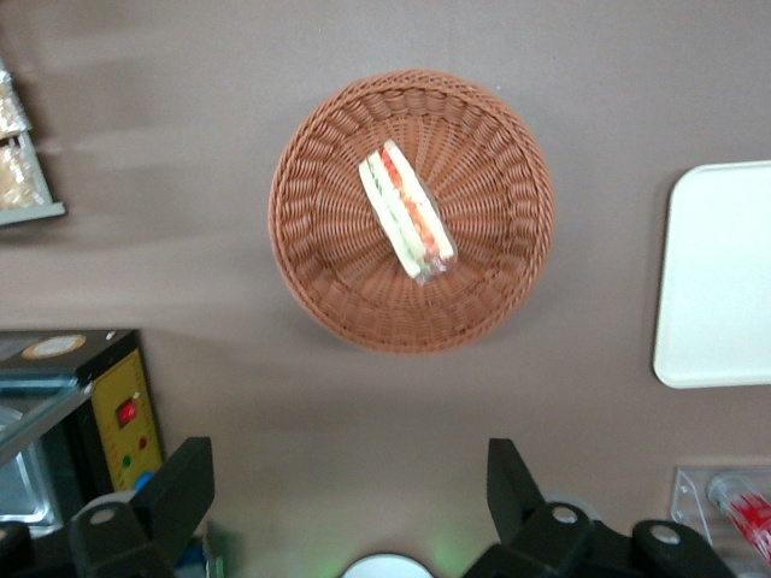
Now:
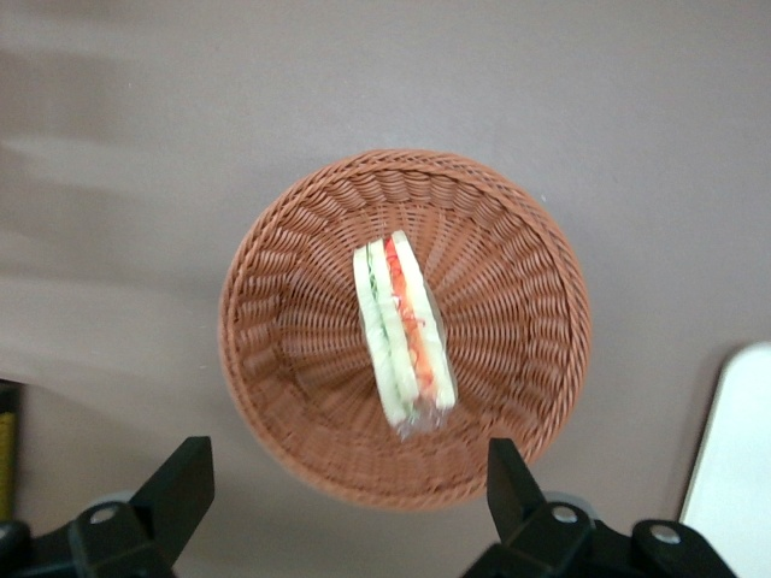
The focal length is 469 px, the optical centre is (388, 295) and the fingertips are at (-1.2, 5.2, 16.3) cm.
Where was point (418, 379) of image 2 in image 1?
[423, 242]
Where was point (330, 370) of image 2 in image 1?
[362, 263]
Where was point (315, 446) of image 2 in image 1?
[363, 322]
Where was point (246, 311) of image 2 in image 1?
[288, 230]
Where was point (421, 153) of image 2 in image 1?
[391, 74]
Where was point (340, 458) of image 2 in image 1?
[384, 327]
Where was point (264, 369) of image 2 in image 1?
[312, 272]
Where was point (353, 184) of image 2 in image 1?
[346, 112]
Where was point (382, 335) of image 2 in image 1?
[392, 219]
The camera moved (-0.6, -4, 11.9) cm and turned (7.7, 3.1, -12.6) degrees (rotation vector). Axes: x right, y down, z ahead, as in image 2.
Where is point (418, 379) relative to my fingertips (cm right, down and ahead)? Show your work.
In image 1: (423, 242)
Lens distortion: small
With the camera's turn undone = (423, 242) rotated by (-7.7, -3.1, 12.6) degrees = (401, 311)
Parallax in y = 311 - 379 = -68 px
Pixels from centre = 311 - 295 = 16 px
Depth = (focal length × move down - pixels from centre × move ahead) / parallax = (469 × (-4) - 16 × 11.9) / (-68) = (-1876 - 190.4) / (-68) = -2066.4 / (-68) = 30.4 cm
Right of the camera = (x - centre x) × depth / focal length = (418 - 388) × 30.4 / 469 = 1.9 cm
Down from the camera = (y - centre y) × depth / focal length = (379 - 295) × 30.4 / 469 = 5.4 cm
Offset = (right, down, depth) - fingertips = (1.9, 5.4, 30.4) - (-1.2, 5.2, 16.3) = (3.1, 0.2, 14.1) cm
Between the fingers? no
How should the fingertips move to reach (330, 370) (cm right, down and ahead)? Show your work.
In image 1: (362, 263)
Lens distortion: small
With the camera's turn undone = (362, 263) rotated by (-7.7, -3.1, 12.6) degrees = (337, 318)
Parallax in y = 318 - 370 = -52 px
Pixels from centre = 318 - 295 = 23 px
Depth = (focal length × move down - pixels from centre × move ahead) / parallax = (469 × (-4) - 23 × 11.9) / (-52) = (-1876 - 273.7) / (-52) = -2149.7 / (-52) = 41.3 cm
Right of the camera = (x - centre x) × depth / focal length = (330 - 388) × 41.3 / 469 = -5.1 cm
Down from the camera = (y - centre y) × depth / focal length = (370 - 295) × 41.3 / 469 = 6.6 cm
Offset = (right, down, depth) - fingertips = (-5.1, 6.6, 41.3) - (-1.2, 5.2, 16.3) = (-3.9, 1.4, 25.0) cm
Between the fingers? no
